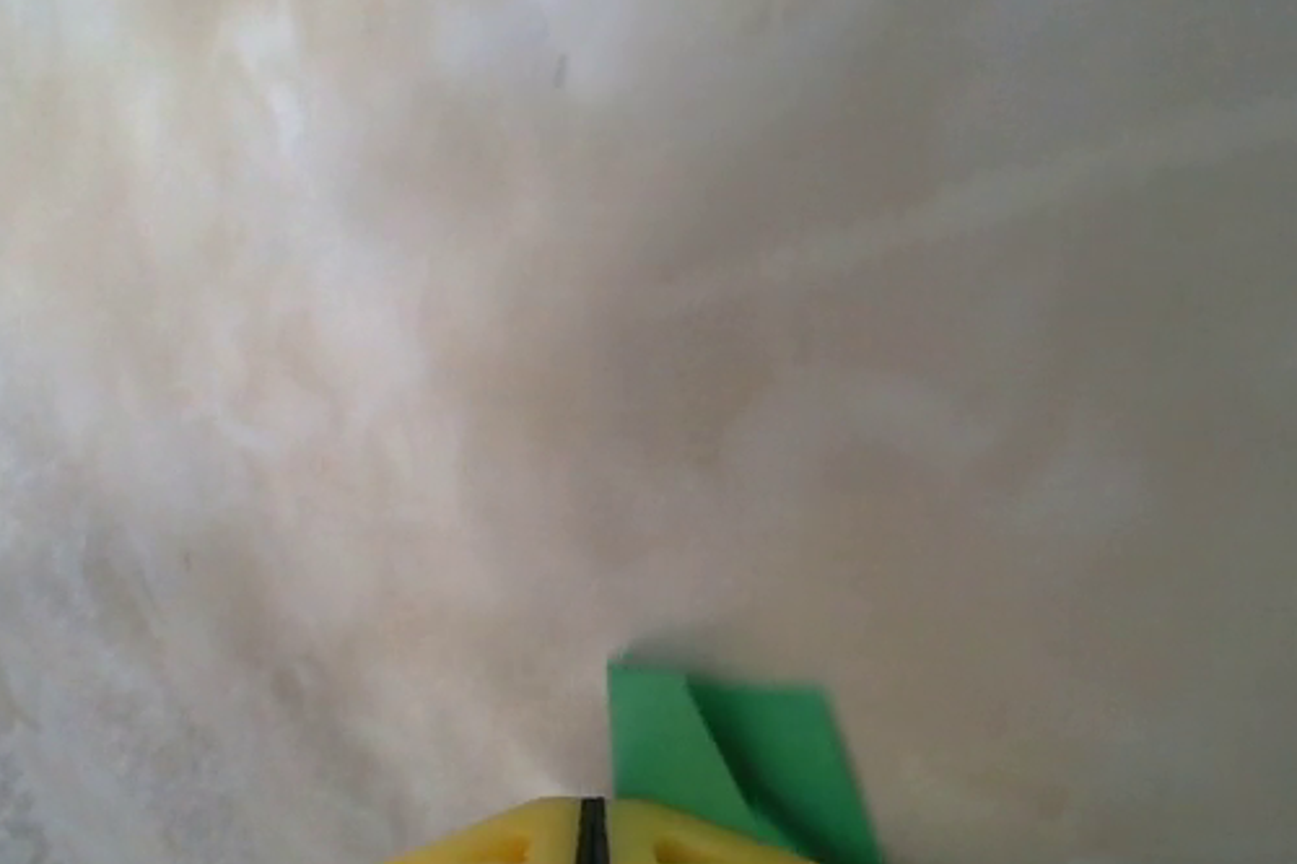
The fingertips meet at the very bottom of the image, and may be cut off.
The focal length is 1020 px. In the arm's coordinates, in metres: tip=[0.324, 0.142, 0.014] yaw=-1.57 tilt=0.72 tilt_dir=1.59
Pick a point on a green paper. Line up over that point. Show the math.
Green paper: pixel (743, 756)
Going straight down, the gripper lands at: (628, 821)
Error right in the picture: about 0.012 m
Error up in the picture: about 0.016 m
Picture right, in the arm's axes = (cos(yaw), sin(yaw)) = (cos(-1.57), sin(-1.57)) = (0.001, -1.000)
Picture up, in the arm's axes = (-sin(yaw), cos(yaw)) = (1.000, 0.001)
Move = error right * picture right + error up * picture up = 0.012 * (0.001, -1.000) + 0.016 * (1.000, 0.001) = (0.016, -0.012) m
New position = tip + move = (0.324, 0.142) + (0.016, -0.012) = (0.340, 0.130) m
Length of the move = sqrt(0.016^2 + (-0.012)^2) = 0.02000 m
Lined up already (within 0.02 m)? 0.02000 >= 0.02, so no
